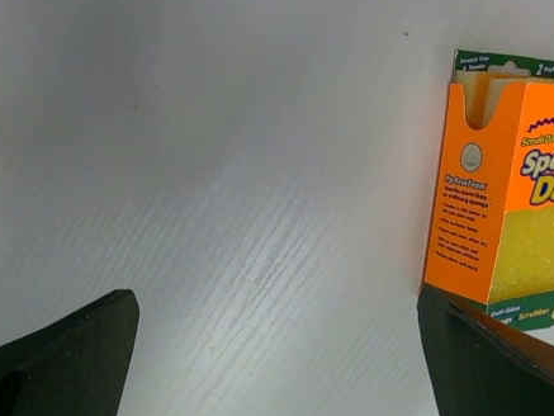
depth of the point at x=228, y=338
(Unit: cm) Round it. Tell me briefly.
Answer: Roughly 24 cm from the viewpoint.
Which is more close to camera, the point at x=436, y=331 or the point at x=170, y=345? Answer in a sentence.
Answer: It looks like the point at x=436, y=331 is nearer.
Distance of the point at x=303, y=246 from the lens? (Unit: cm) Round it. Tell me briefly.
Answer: 24 cm, roughly.
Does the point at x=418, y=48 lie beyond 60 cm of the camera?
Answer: no
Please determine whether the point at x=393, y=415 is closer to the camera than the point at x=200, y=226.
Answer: no
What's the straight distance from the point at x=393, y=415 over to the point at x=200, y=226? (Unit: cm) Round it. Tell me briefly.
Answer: ~16 cm
